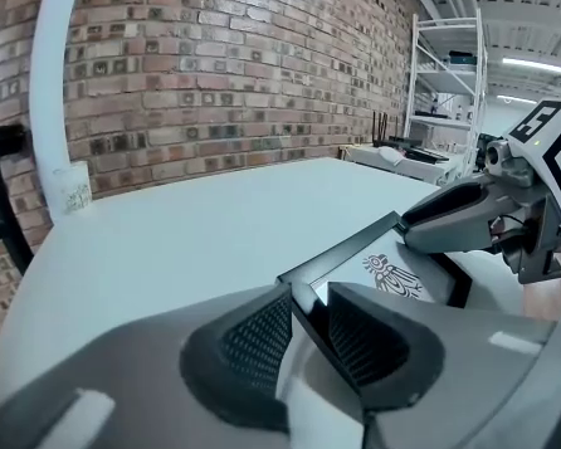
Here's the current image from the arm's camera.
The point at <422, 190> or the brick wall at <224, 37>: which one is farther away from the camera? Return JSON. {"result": "brick wall at <224, 37>"}
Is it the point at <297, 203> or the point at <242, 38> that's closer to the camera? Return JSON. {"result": "point at <297, 203>"}
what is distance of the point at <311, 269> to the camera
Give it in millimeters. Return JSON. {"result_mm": 134}
